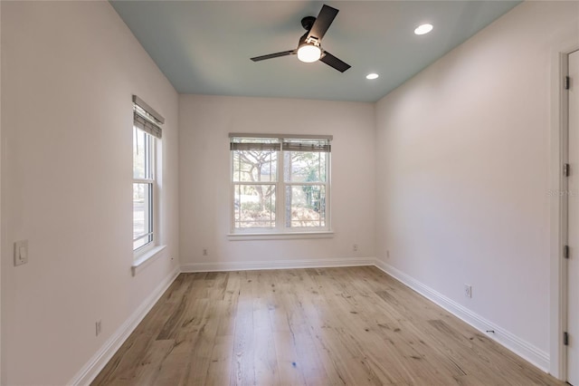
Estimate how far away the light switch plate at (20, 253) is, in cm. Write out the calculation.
Edges: (20, 240), (20, 265)
Real size ≈ 12.0 cm
Size in pixels = 265 - 240 = 25 px
Focal length ≈ 260 px
Distance from the camera = focal length · real size / size in pixels = 260 · 12.0 / 25 = 124.8 cm
